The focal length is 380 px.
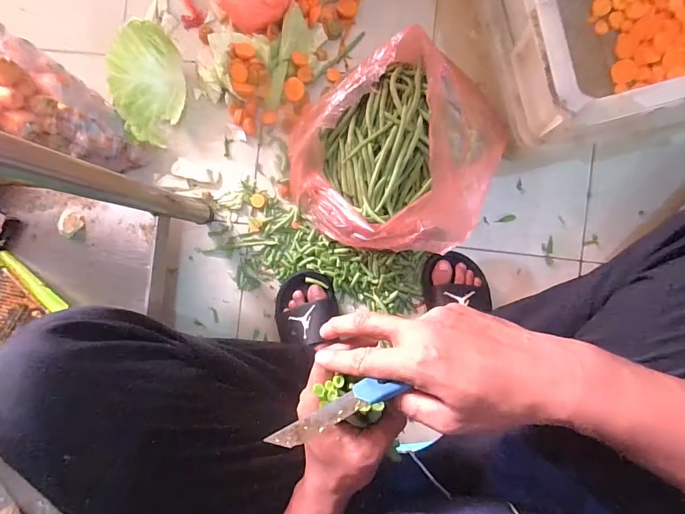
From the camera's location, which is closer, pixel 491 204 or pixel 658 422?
pixel 658 422

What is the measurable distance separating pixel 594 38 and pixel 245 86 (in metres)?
0.568

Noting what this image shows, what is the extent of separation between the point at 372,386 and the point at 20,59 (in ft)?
2.234

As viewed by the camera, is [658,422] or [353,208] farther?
[353,208]

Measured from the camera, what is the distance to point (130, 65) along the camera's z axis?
0.707m

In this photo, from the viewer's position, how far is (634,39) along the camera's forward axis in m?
0.552

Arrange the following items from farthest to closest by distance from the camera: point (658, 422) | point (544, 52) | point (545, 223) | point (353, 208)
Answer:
point (545, 223) → point (353, 208) → point (544, 52) → point (658, 422)

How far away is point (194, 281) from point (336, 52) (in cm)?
51.0

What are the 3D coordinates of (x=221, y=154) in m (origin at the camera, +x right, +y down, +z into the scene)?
(-0.230, -0.196, 0.728)

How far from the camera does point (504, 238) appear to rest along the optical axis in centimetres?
68.4

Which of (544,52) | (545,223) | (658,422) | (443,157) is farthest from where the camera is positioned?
(545,223)

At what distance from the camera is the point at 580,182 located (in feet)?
2.199

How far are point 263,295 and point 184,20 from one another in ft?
1.803

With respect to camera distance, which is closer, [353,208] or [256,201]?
[353,208]

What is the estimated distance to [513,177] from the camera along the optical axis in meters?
0.683

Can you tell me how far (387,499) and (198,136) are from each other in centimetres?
68.6

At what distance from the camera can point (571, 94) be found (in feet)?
1.468

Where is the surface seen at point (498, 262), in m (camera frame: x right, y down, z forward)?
(0.279, 0.009, 0.684)

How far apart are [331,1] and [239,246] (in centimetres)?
48.0

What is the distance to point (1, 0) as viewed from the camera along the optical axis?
2.597 ft

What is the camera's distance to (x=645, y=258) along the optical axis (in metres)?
0.301

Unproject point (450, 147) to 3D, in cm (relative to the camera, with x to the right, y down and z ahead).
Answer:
(15.2, -15.5, 53.9)

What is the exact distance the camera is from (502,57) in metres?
0.578
